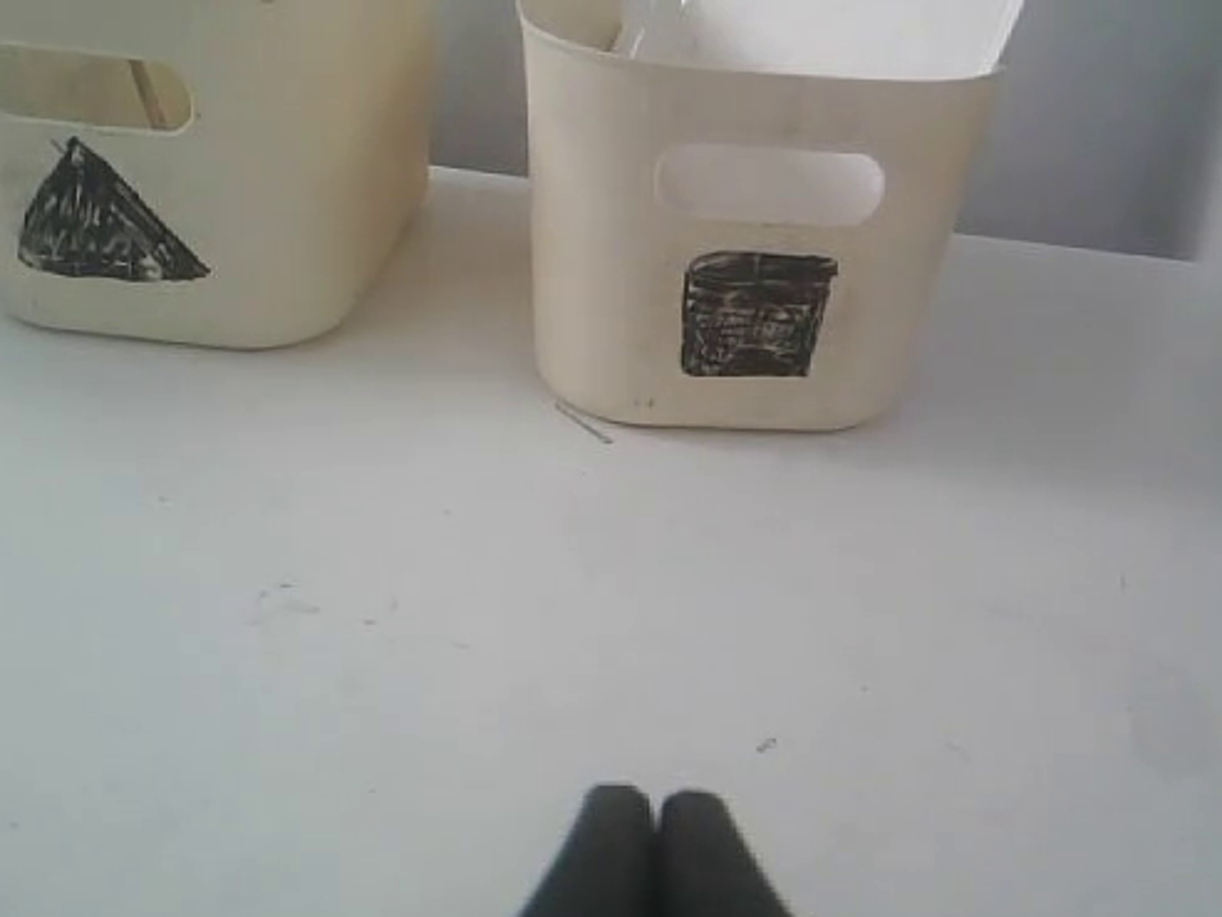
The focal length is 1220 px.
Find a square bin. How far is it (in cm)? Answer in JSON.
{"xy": [759, 246], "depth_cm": 44.3}
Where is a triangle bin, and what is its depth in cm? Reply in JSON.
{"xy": [187, 177], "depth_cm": 48.2}
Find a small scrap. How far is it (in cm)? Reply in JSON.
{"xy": [586, 427], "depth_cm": 50.5}
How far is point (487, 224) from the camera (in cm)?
67.6
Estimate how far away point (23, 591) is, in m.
0.404
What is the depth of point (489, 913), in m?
0.311
